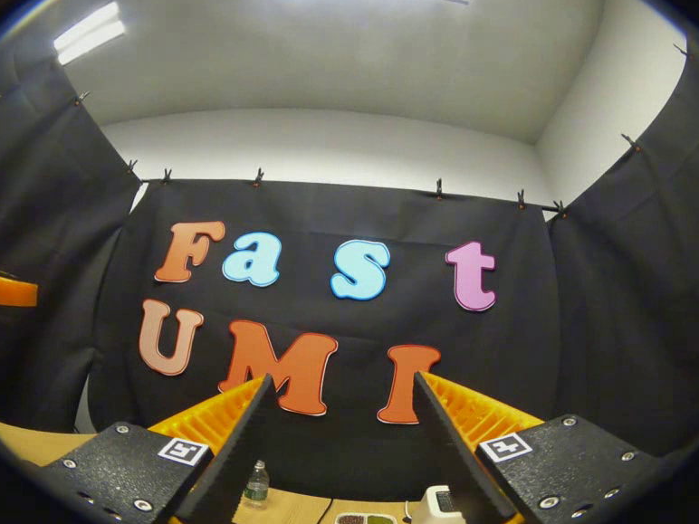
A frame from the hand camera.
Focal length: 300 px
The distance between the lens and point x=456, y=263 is 0.95 meters.
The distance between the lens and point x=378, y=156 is 2.10 meters.
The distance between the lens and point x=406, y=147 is 2.17 meters.
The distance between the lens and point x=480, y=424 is 0.09 meters.
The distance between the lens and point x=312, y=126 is 2.23 meters.
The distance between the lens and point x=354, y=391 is 0.78 meters.
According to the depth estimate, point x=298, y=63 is 1.85 meters from the camera.
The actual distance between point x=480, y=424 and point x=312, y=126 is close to 2.58 meters.
